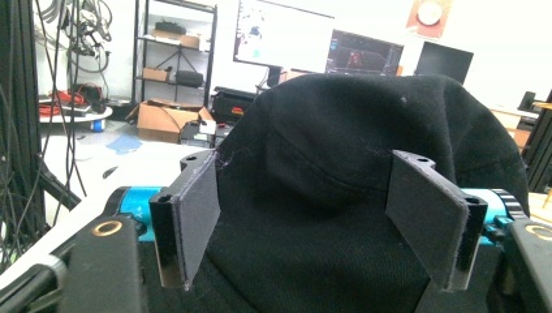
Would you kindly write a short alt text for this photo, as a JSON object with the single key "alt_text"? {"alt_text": "Two gripper fingers in front of a dark piece of fabric, with a cluttered workspace in the background."}
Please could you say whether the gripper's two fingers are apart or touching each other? Apart
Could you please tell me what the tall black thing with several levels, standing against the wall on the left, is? It is a shelving rack with a few items on it.
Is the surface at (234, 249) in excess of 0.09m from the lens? Yes.
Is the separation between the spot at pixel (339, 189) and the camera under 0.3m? Yes.
